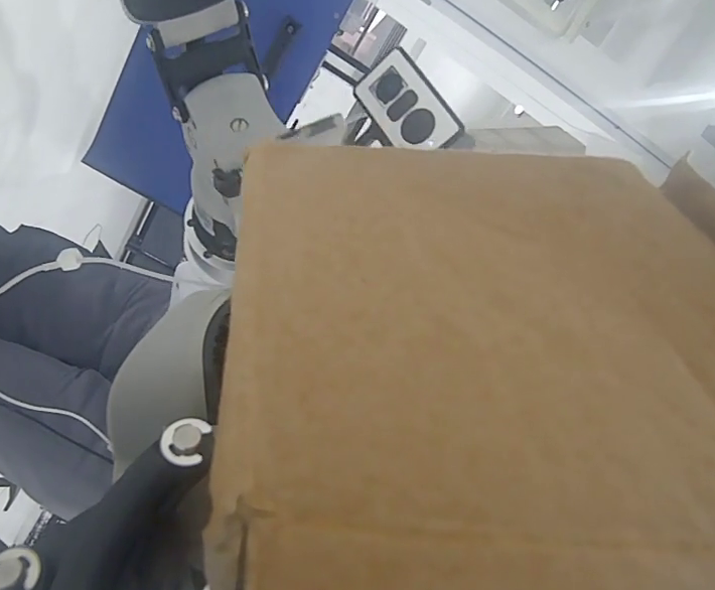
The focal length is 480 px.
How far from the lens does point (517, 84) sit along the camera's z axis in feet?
18.803

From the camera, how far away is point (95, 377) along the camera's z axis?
712 mm

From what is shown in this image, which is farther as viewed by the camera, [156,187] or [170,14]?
[156,187]

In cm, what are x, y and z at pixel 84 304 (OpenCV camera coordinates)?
(-44.8, 1.2, 73.0)

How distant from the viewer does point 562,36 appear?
5.650 meters

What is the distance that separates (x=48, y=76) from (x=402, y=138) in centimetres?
28.7

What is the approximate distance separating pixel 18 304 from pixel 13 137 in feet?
1.524

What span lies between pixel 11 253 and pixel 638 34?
21.578 ft

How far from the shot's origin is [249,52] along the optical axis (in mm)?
238

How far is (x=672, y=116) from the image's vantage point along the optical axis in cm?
538.1

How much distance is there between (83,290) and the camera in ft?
2.411

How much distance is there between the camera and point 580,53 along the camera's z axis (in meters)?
5.666

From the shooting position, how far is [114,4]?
1.344ft

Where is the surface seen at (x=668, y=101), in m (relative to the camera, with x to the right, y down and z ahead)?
(2.991, -1.874, 5.416)

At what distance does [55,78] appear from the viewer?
1.190 feet

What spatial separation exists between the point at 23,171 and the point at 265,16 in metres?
0.333

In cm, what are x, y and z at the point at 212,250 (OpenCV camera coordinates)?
(-8.9, -2.9, 29.4)

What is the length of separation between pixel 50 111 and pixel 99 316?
439 mm

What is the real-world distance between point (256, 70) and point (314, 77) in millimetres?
420
